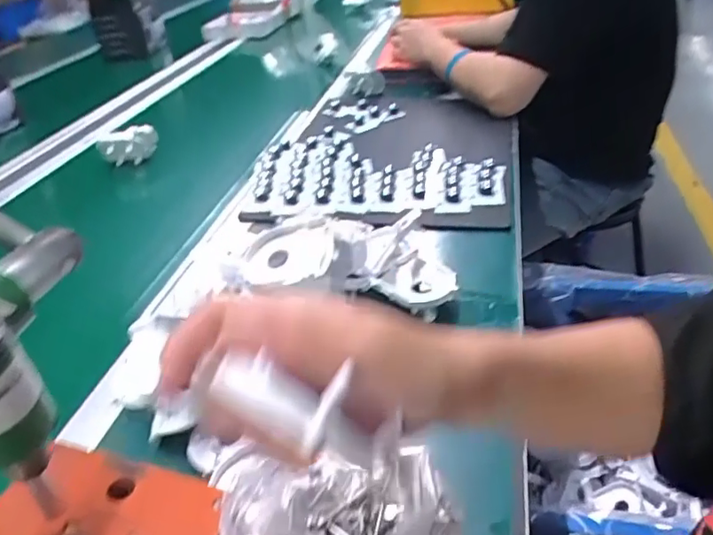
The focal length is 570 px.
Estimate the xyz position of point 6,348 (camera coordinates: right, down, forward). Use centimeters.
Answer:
(-15.7, 3.7, 25.6)

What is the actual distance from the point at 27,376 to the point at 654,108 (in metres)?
1.035

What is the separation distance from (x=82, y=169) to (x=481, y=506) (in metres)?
0.890

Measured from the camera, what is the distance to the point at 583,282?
0.834 metres

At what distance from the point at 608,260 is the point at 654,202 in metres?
0.162

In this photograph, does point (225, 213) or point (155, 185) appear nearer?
point (225, 213)

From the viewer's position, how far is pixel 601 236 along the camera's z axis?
1.179 metres

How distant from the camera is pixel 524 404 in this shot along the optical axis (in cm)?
27.9

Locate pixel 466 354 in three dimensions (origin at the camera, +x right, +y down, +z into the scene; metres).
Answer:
(0.052, 0.041, 0.265)

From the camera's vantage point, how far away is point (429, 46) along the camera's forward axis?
41.65 inches

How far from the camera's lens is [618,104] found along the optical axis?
0.953m

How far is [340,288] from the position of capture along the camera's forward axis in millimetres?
553

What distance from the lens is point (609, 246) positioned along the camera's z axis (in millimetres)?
1209

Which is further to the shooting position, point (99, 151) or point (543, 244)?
point (543, 244)

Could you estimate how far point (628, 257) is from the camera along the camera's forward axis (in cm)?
124.1

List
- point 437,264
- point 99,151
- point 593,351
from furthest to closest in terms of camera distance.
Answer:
point 99,151 → point 437,264 → point 593,351

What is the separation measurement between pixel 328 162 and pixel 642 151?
1.985ft

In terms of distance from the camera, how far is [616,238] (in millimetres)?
1194

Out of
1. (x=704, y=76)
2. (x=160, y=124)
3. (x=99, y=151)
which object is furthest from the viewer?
(x=704, y=76)

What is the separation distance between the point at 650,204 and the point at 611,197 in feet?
0.357

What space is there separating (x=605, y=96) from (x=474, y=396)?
2.767 feet

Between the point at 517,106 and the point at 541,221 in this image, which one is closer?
the point at 517,106

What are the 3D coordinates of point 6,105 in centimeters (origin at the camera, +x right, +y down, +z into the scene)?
(-65.3, -30.2, 106.1)
